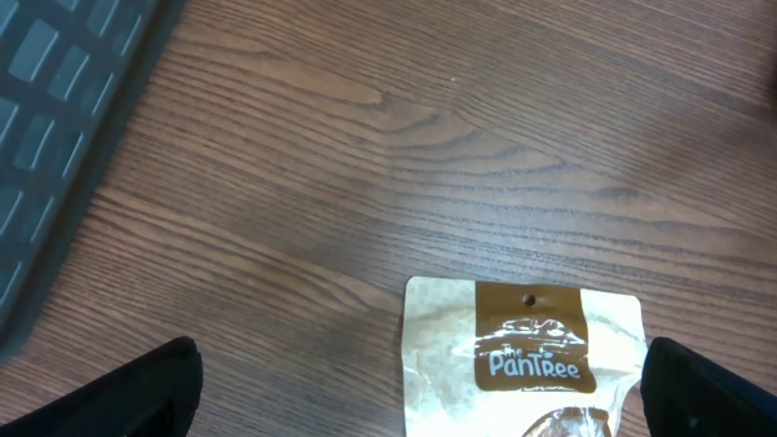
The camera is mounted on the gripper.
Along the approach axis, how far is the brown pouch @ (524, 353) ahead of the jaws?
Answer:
About 11.4 cm
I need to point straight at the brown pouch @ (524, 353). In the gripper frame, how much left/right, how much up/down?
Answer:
6.5 cm right, then 11.0 cm down
